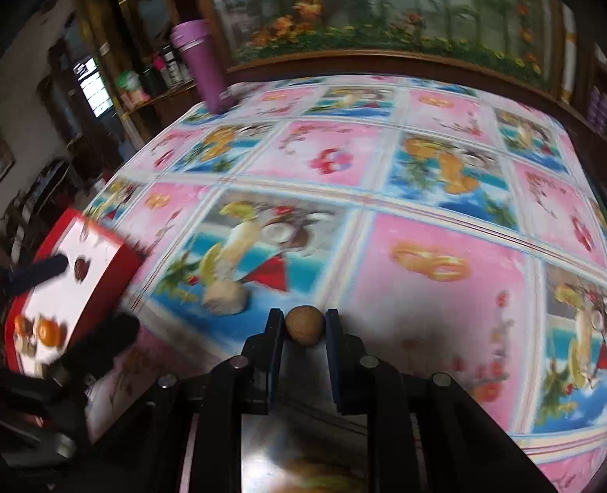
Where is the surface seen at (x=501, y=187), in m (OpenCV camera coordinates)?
(0.188, -0.058, 0.168)

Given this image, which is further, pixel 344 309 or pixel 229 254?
pixel 229 254

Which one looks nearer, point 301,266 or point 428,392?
point 428,392

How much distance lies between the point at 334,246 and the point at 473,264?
3.84 inches

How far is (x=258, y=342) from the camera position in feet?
0.298

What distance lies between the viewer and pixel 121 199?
287 millimetres

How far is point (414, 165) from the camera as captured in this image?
0.200m

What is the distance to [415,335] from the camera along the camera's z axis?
4.55 inches

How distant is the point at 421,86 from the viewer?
0.309 meters

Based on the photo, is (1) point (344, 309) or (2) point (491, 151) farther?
(2) point (491, 151)

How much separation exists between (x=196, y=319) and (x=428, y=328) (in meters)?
0.145

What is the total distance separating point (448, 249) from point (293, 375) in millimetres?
126

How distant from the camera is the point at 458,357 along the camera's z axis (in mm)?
101

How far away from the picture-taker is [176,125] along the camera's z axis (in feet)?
1.343

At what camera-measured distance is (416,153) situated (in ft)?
0.696

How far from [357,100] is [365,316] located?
0.330m

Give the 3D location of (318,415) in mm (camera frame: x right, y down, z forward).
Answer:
(8, 84, 100)
